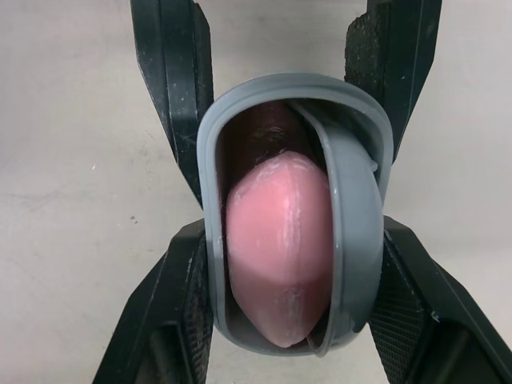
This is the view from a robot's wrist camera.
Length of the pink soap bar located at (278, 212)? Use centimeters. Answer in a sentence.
In the real world, the longest dimension of the pink soap bar located at (278, 212) is about 4.1 cm.
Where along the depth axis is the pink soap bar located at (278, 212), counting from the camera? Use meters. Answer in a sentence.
The pink soap bar located at (278, 212) sits 0.059 m from the camera.
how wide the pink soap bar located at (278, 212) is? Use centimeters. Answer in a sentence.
Width-wise, the pink soap bar located at (278, 212) comes in at 2.2 cm.
